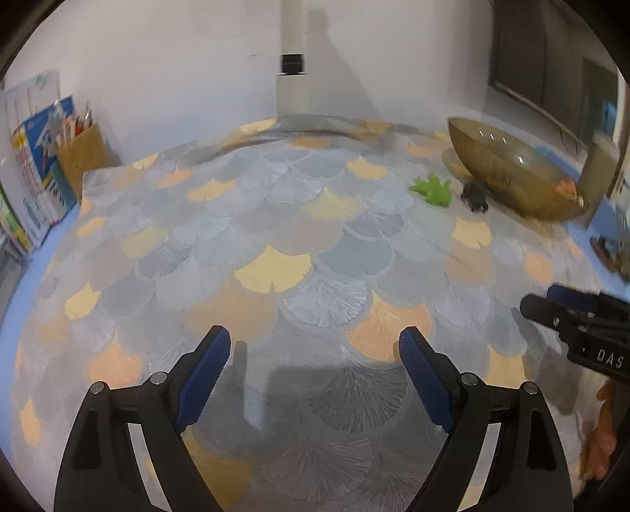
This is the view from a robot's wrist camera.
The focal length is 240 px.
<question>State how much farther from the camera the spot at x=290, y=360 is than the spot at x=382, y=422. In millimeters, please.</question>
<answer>25mm.</answer>
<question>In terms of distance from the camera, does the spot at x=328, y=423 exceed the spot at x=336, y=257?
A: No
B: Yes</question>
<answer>A</answer>
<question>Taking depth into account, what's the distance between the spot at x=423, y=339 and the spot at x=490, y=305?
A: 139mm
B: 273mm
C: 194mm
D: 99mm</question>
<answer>D</answer>
